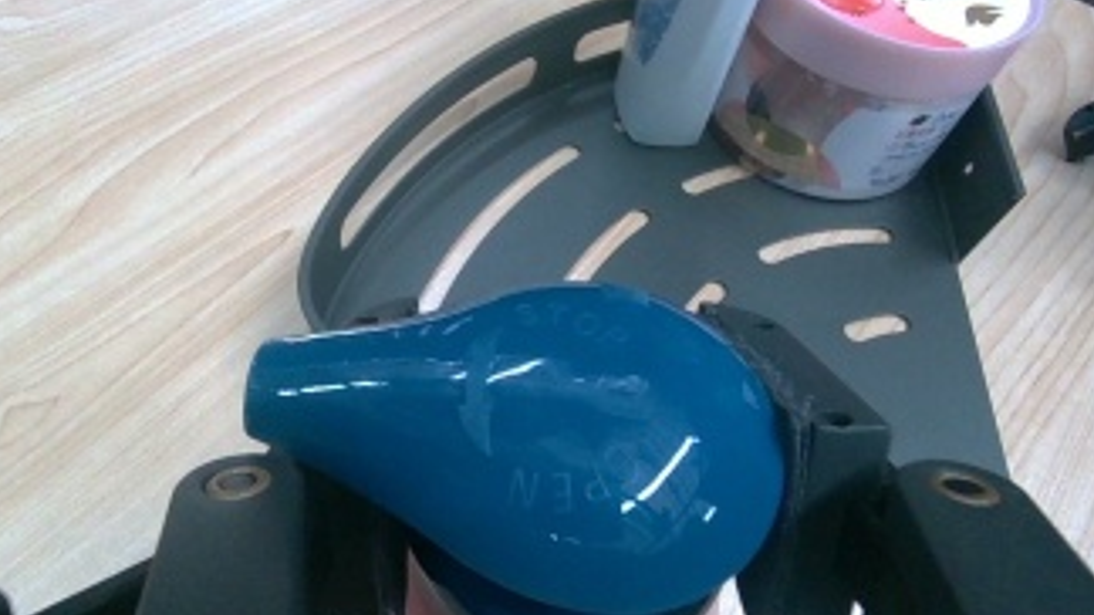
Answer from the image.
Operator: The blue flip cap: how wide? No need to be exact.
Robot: Looks like 5 centimetres.
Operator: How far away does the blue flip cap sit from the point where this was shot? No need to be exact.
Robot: Around 7 centimetres.
